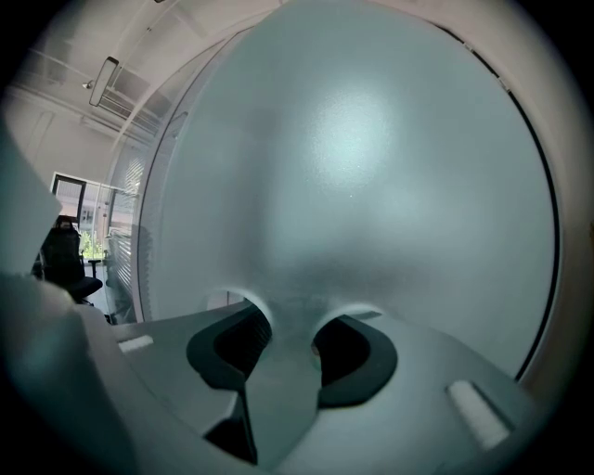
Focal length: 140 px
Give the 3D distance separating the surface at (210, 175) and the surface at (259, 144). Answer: 4.1 in or so.
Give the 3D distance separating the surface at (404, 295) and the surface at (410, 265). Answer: 1.5 in or so.
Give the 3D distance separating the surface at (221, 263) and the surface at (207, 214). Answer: 3.7 in or so.
